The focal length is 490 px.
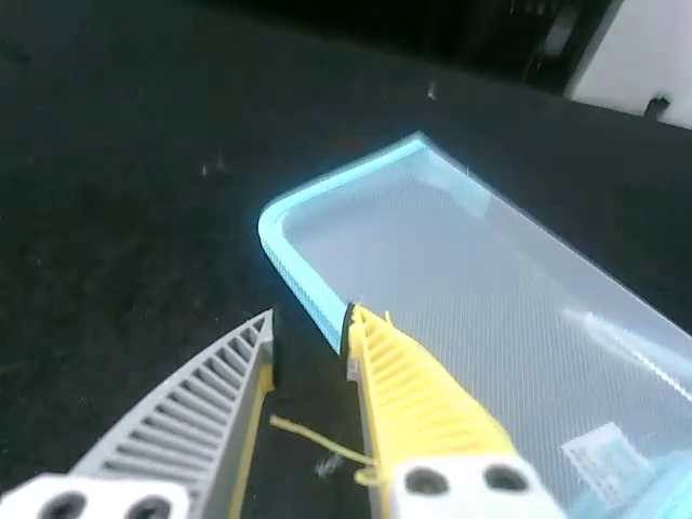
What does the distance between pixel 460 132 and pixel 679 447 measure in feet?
0.787

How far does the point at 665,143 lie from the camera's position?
1.246 feet

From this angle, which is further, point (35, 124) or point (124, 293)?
point (35, 124)

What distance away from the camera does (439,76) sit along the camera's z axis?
0.415 meters

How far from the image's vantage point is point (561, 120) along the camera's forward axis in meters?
0.387

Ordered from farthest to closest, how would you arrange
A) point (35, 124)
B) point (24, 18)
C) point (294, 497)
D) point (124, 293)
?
point (24, 18) > point (35, 124) > point (124, 293) > point (294, 497)

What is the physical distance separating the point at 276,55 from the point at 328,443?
1.071 feet

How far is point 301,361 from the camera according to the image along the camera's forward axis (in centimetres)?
22.2

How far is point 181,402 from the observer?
0.342ft

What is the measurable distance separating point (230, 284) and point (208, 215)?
52mm

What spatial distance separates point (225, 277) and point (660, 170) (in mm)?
317

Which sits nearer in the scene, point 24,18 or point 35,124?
point 35,124

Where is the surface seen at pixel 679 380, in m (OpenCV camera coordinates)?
(0.155, 0.057, 0.220)

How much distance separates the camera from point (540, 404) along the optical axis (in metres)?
0.209

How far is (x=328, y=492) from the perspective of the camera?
0.186 m

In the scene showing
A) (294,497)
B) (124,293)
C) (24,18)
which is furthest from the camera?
(24,18)

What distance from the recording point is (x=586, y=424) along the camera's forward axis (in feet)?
0.669

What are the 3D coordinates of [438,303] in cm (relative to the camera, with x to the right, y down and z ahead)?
(5.1, 2.5, 23.8)

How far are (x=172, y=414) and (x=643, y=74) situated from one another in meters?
1.027

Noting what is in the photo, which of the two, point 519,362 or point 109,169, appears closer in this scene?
point 519,362

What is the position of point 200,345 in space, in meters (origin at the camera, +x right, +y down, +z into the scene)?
(-0.060, 0.042, 0.222)

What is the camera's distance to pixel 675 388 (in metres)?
0.217

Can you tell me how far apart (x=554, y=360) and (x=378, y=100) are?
23.8cm
